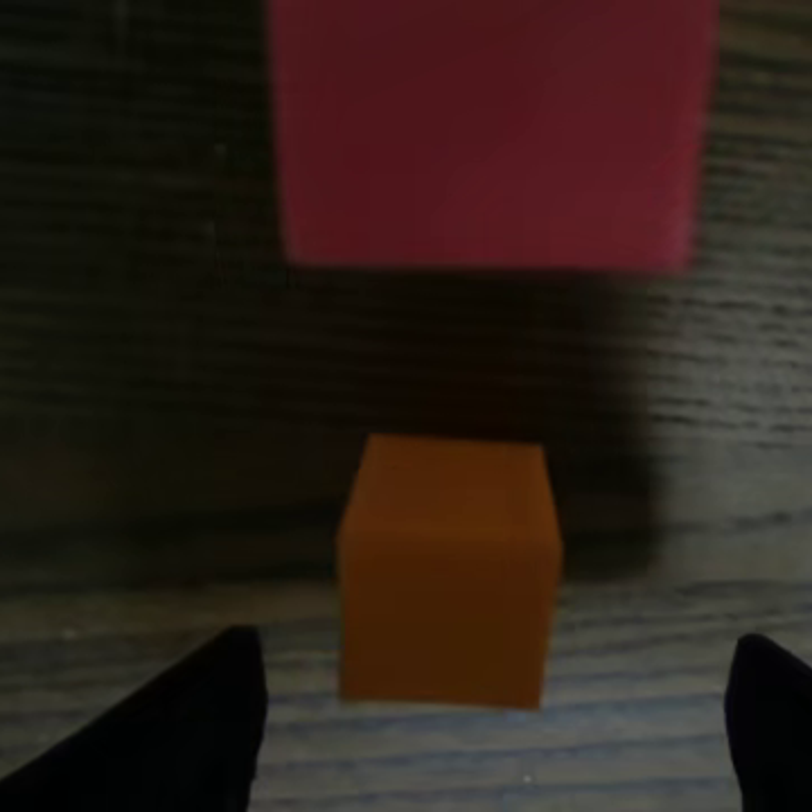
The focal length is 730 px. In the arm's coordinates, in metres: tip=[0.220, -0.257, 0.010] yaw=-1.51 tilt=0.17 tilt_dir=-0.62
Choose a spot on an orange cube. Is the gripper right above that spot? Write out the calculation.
Orange cube: pixel (449, 542)
Spot straight below the gripper: (488, 678)
Gap right in the image ≈ -0.005 m
Gap up in the image ≈ 0.023 m
Image right, in the arm's axes = (cos(yaw), sin(yaw)) = (cos(-1.51), sin(-1.51)) = (0.061, -0.998)
Image up, in the arm's axes = (-sin(yaw), cos(yaw)) = (0.998, 0.061)
Move = gap right × image right + gap up × image up = -0.005 × (0.061, -0.998) + 0.023 × (0.998, 0.061) = (0.023, 0.006) m
New position = tip + move = (0.220, -0.257) + (0.023, 0.006) = (0.243, -0.251) m
Length of the move = √(0.023² + 0.006²) = 0.024 m
Lined up (within 0.02 m)? 0.024 ≥ 0.02, so no
